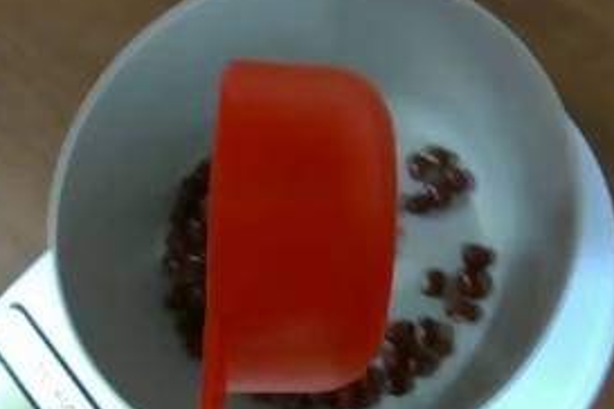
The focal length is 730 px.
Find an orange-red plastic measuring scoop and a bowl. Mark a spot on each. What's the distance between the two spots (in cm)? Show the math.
Orange-red plastic measuring scoop: pixel (304, 165), depth: about 10.4 cm
Bowl: pixel (354, 14), depth: about 18.2 cm
Gap in the image plane: about 5.4 cm
Depth gap = 18.2 - 10.4 = 7.8 cm
Total distance = sqrt(gap in the image plane^2 + depth gap^2) = sqrt(5.4^2 + 7.8^2) = 9.5 cm
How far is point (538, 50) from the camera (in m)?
0.243
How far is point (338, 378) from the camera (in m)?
0.113
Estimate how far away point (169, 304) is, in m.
0.206
